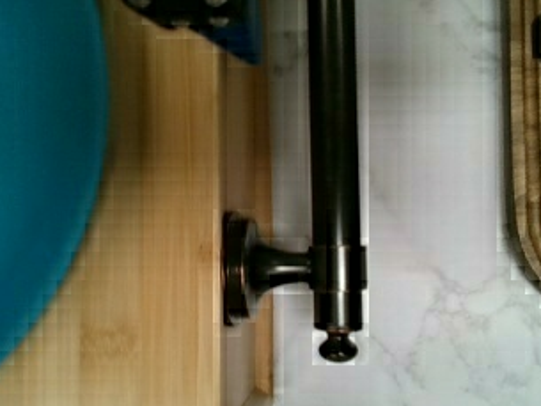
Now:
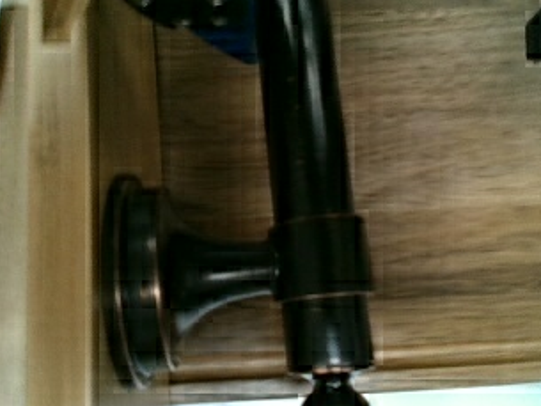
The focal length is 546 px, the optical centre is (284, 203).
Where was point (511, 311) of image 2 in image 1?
out of view
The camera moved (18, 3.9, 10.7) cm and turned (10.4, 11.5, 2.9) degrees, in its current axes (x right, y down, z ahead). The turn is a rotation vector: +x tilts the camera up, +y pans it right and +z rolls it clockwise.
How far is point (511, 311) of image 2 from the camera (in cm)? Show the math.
In image 1: out of view, so can't triangulate
Estimated depth ~ 20.7 cm
